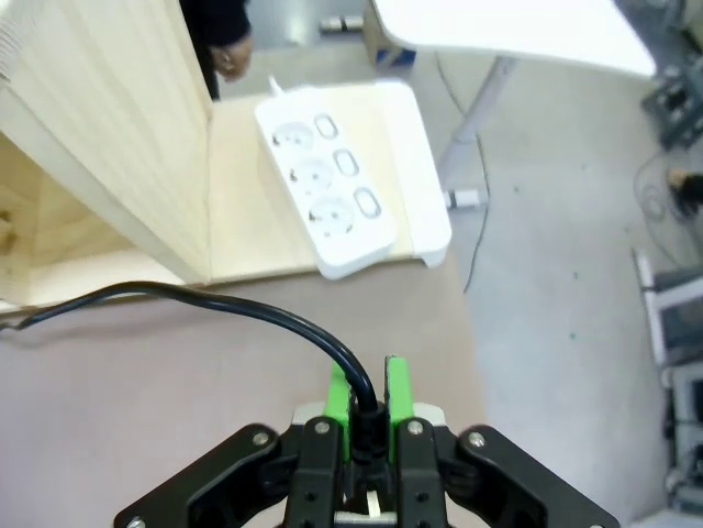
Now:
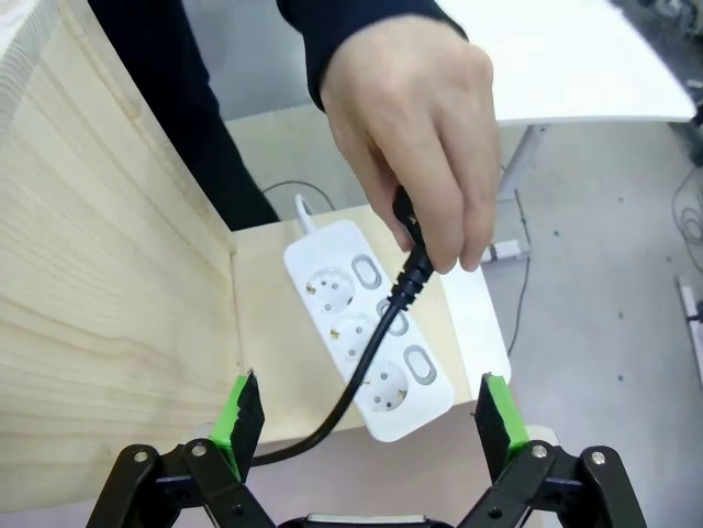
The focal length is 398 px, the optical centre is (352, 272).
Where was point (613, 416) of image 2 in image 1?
[562, 371]
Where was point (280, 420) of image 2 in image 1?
[236, 258]
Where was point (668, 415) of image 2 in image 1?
[617, 378]
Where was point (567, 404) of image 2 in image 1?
[516, 353]
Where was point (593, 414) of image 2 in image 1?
[542, 366]
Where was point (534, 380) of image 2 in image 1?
[485, 325]
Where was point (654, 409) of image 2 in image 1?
[603, 370]
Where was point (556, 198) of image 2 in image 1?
[519, 158]
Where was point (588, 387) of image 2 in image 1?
[538, 339]
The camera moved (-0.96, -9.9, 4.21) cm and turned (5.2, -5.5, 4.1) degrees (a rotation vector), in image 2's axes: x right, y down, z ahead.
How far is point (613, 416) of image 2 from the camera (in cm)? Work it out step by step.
Match in image 1: (562, 371)
Lens distortion: too large to triangulate
Depth ≈ 116.6 cm
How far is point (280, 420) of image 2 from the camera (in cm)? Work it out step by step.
Match in image 1: (236, 258)
Lens distortion: too large to triangulate
Depth ≈ 31.5 cm
